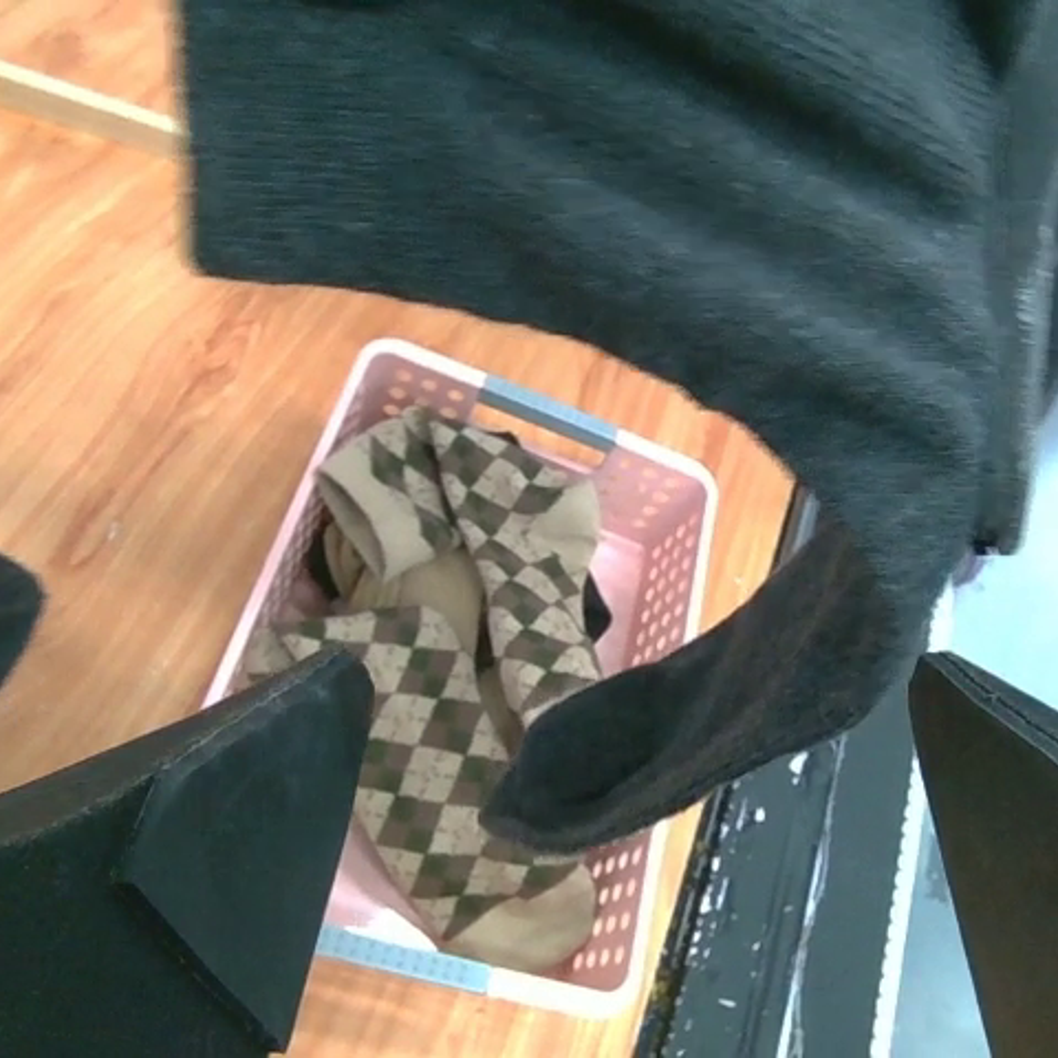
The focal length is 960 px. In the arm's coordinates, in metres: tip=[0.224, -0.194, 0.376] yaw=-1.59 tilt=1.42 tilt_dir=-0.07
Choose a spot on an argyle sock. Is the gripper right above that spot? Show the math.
Argyle sock: pixel (501, 898)
Going straight down, the gripper lands at: (633, 657)
Offset right in the image: about 0.060 m, after correcting for the viewing angle (in raw pixels, the point is left of the landing spot)
Offset up in the image: about 0.023 m, after correcting for the viewing angle (in raw pixels, the point is below the landing spot)
Image right, in the arm's axes = (cos(yaw), sin(yaw)) = (cos(-1.59), sin(-1.59)) = (-0.019, -1.000)
Image up, in the arm's axes = (-sin(yaw), cos(yaw)) = (1.000, -0.019)
Move = offset right * image right + offset up * image up = 0.060 * (-0.019, -1.000) + 0.023 * (1.000, -0.019) = (0.022, -0.060) m
New position = tip + move = (0.224, -0.194) + (0.022, -0.060) = (0.246, -0.254) m
Length of the move = sqrt(0.022^2 + (-0.060)^2) = 0.064 m
Lined up (within 0.02 m)? 0.064 >= 0.02, so no
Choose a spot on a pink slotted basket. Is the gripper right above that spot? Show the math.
Pink slotted basket: pixel (657, 490)
Going straight down, the gripper lands at: (633, 657)
Offset right in the image: about 0.122 m
Offset up in the image: about 0.251 m
Image right, in the arm's axes = (cos(yaw), sin(yaw)) = (cos(-1.59), sin(-1.59)) = (-0.019, -1.000)
Image up, in the arm's axes = (-sin(yaw), cos(yaw)) = (1.000, -0.019)
Move = offset right * image right + offset up * image up = 0.122 * (-0.019, -1.000) + 0.251 * (1.000, -0.019) = (0.249, -0.127) m
New position = tip + move = (0.224, -0.194) + (0.249, -0.127) = (0.473, -0.321) m
Length of the move = sqrt(0.249^2 + (-0.127)^2) = 0.280 m
Lined up (within 0.02 m)? 0.280 >= 0.02, so no
